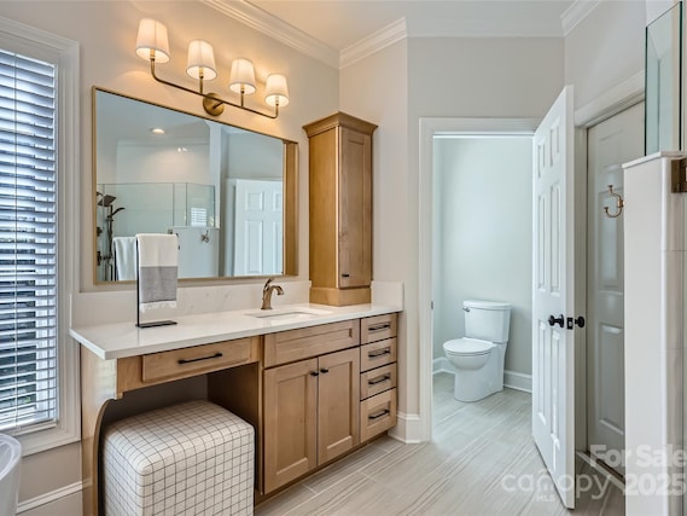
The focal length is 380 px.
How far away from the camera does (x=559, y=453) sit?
2.00m

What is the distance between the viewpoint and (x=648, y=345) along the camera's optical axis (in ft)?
3.91

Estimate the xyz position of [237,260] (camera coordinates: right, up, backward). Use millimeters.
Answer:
(-676, -15, -2367)

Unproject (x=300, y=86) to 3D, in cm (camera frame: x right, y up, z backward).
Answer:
(-32, 125, -274)

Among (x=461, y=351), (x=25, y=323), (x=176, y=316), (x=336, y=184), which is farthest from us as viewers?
(x=461, y=351)

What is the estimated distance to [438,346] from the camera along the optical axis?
4191mm

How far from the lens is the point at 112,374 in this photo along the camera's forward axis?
4.55 ft

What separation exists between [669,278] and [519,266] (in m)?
2.69

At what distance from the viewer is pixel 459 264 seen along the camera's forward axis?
13.4 feet

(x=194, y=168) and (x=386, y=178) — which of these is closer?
(x=194, y=168)

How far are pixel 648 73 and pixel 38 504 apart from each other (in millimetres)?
2819

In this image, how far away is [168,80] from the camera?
204 centimetres

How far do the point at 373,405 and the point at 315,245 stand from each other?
1150mm

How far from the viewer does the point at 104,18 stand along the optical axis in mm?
1802

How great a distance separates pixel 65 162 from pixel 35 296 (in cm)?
62

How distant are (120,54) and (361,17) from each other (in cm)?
153

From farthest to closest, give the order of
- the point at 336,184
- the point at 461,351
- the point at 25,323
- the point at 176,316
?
1. the point at 461,351
2. the point at 336,184
3. the point at 176,316
4. the point at 25,323

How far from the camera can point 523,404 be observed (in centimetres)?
333

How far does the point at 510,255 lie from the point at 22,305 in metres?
3.73

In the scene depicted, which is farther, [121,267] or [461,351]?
[461,351]

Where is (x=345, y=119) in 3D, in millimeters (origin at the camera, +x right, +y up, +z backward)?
(13, 946, -2575)

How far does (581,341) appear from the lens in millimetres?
2487

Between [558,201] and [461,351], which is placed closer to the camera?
[558,201]
